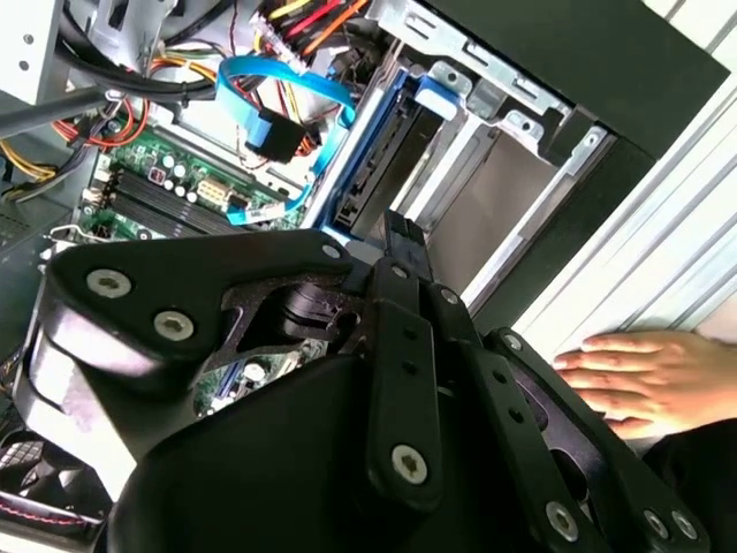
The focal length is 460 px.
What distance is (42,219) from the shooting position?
13.32 inches

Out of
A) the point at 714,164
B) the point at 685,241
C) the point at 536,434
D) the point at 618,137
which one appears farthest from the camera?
the point at 685,241

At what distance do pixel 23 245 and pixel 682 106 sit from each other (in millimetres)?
387

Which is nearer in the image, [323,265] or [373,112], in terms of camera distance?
[323,265]

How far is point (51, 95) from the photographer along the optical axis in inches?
9.65

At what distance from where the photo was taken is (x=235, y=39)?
11.98 inches

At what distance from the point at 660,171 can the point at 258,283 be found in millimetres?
368

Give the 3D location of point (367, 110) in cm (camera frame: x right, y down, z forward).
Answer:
(0.0, -6.9, 19.2)

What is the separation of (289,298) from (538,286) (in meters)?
0.130

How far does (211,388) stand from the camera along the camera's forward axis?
1.430 feet

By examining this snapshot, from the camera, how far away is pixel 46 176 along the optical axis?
12.20 inches

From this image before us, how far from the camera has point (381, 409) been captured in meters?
0.072

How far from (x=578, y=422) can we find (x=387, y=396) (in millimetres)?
54

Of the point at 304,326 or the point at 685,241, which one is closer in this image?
the point at 304,326

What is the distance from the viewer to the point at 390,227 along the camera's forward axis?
0.152m

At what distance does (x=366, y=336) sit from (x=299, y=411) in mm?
26

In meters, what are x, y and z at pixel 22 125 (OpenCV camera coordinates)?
(-0.172, -0.074, 0.225)

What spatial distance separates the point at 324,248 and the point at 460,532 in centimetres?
7.1

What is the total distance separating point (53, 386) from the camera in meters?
0.072

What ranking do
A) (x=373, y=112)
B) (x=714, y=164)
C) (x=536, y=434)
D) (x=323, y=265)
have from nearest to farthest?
(x=536, y=434)
(x=323, y=265)
(x=373, y=112)
(x=714, y=164)

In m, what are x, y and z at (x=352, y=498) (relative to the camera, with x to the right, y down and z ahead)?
(-0.002, 0.032, 0.064)

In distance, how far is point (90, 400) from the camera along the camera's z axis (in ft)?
0.220
